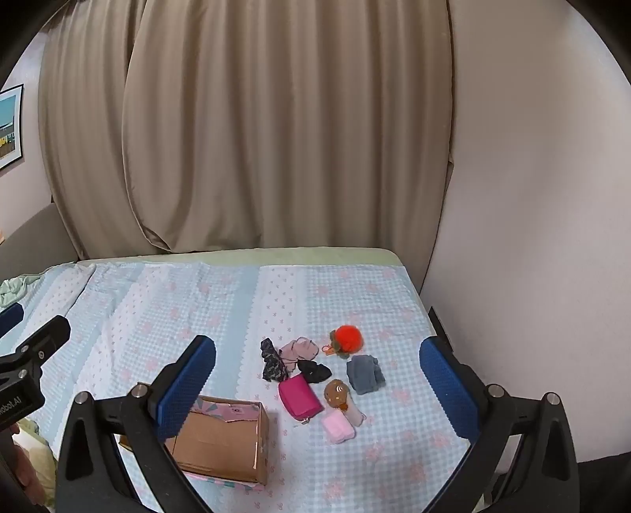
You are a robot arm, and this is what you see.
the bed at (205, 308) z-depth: 0.72 meters
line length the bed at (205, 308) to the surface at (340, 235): 0.61 meters
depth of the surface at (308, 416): 0.45 meters
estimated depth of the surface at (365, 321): 0.68 meters
